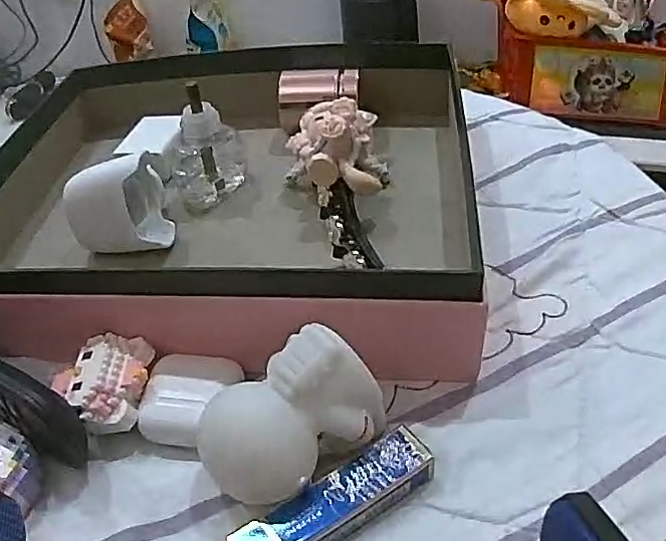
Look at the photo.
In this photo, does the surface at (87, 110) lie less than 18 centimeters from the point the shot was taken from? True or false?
False.
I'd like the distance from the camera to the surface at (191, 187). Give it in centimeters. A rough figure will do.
36 centimeters.
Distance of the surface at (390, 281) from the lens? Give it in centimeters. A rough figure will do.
23 centimeters.
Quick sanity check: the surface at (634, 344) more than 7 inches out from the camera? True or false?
True.
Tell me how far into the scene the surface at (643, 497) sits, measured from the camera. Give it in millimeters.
207 millimeters.
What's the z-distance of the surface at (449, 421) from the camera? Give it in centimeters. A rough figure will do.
24 centimeters.
